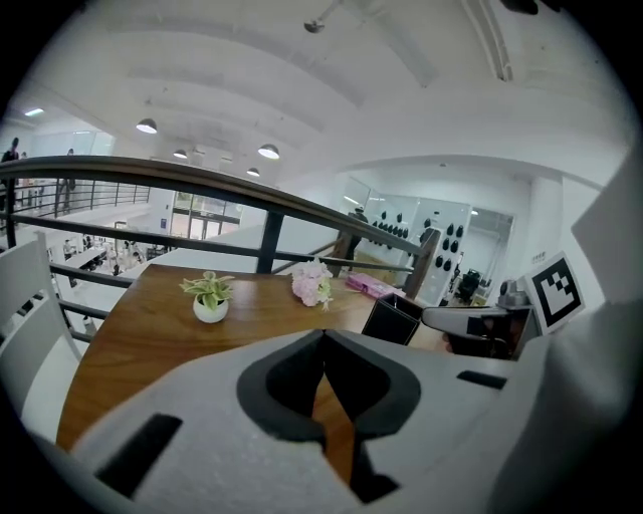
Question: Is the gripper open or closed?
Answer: It looks closed, or nearly so

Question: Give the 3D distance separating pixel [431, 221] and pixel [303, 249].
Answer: 10.1 ft

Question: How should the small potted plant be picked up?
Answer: Gently, by its pot

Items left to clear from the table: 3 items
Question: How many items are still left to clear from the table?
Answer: There are 3 items left to clear.

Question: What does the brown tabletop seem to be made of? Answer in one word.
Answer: Wood

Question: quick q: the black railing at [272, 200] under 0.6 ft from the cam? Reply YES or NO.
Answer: NO

